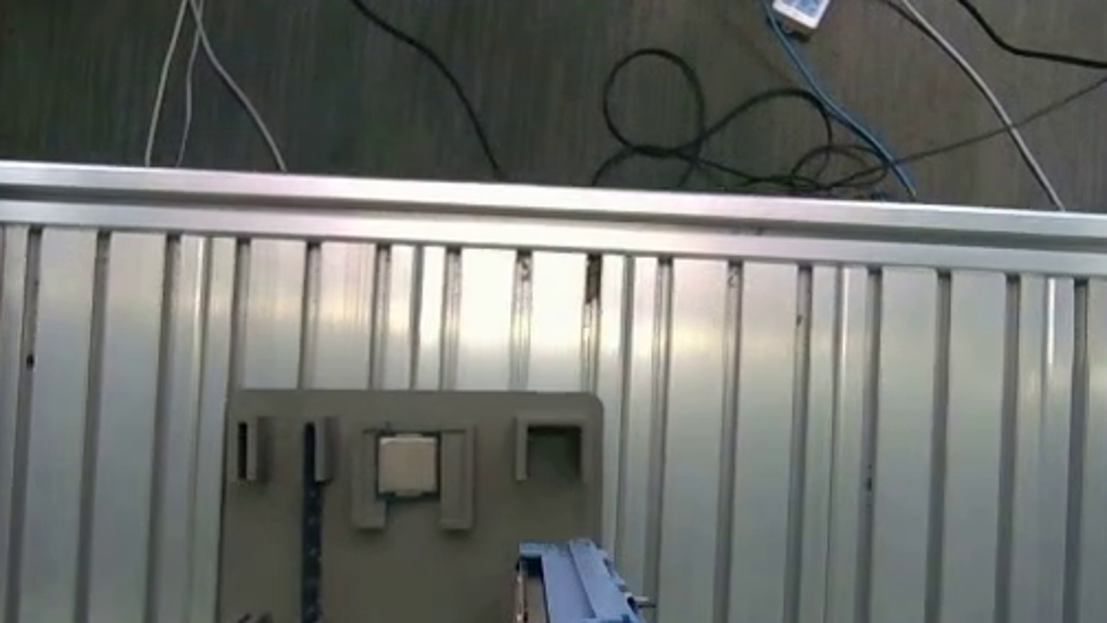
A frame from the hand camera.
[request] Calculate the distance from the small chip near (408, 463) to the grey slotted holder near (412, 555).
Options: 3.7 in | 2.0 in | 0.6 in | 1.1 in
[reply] 2.0 in
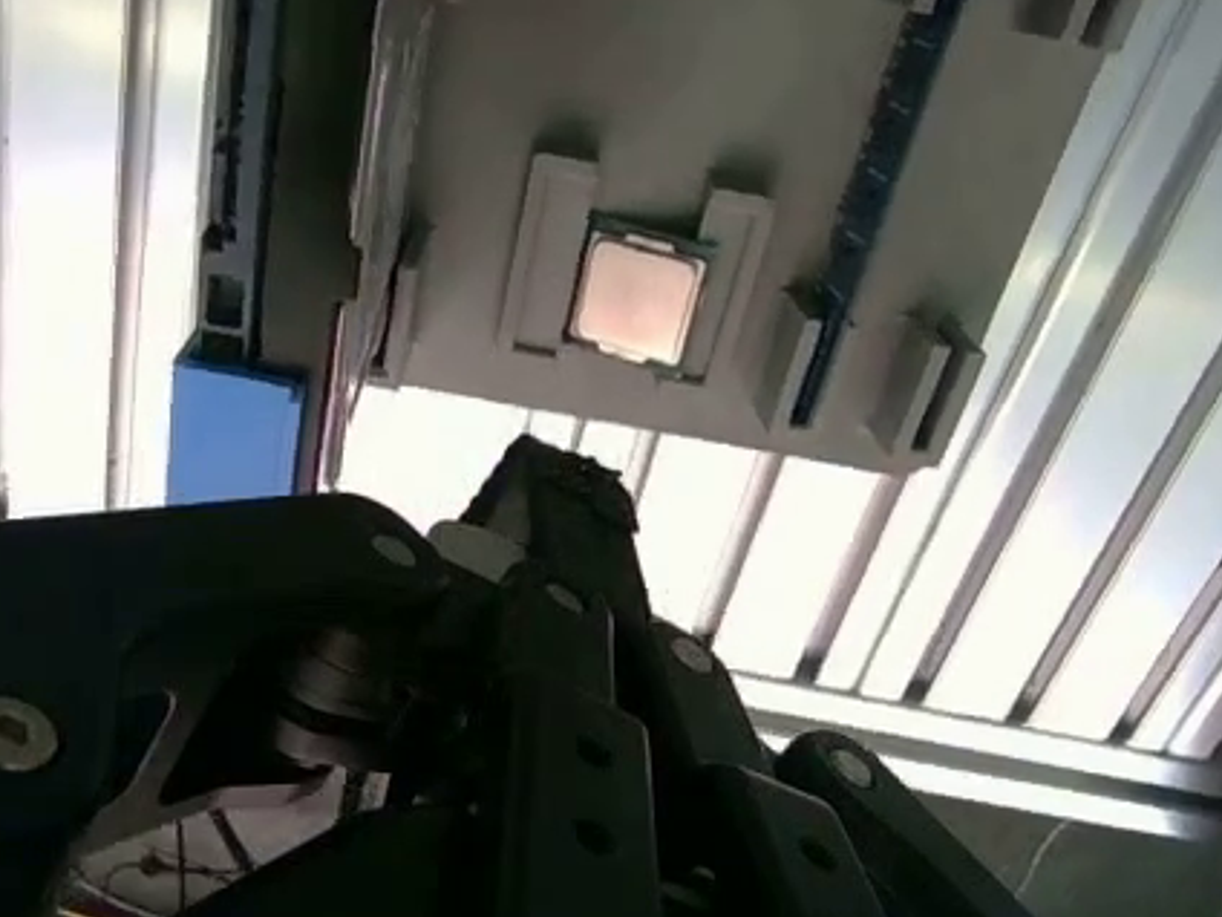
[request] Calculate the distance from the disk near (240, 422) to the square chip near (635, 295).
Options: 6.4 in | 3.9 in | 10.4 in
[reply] 6.4 in
